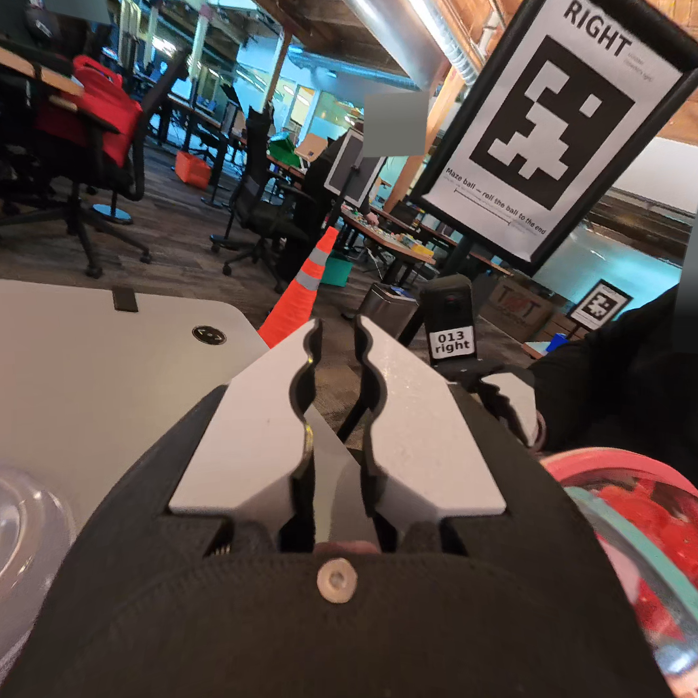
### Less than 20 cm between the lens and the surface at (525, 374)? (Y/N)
N.

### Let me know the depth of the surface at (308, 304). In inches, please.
That's 61.9 in.

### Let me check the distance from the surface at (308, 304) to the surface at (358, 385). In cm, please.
Just about 56.1 cm.

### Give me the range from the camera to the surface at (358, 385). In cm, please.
184.5 cm.

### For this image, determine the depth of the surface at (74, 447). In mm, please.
It's 188 mm away.

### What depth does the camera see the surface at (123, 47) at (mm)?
Depth: 1726 mm.

